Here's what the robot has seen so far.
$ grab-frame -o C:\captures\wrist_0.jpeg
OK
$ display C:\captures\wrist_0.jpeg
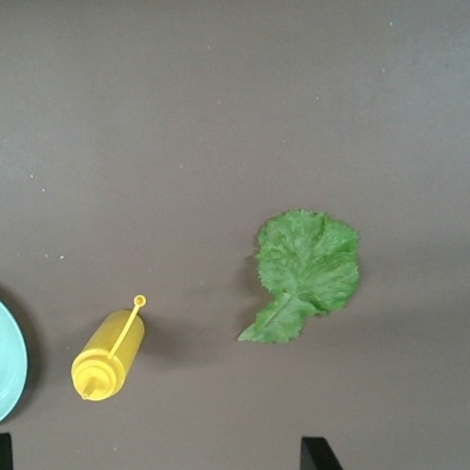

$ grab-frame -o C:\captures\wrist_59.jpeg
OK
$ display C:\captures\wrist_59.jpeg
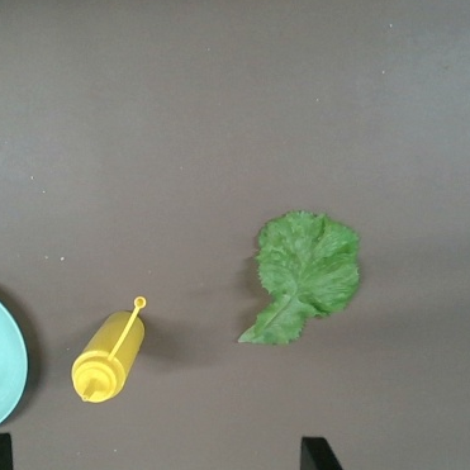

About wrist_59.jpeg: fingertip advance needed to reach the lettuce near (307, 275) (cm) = 38
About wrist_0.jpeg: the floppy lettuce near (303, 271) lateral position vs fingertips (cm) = right 14
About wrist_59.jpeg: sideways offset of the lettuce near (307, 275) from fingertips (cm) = right 14
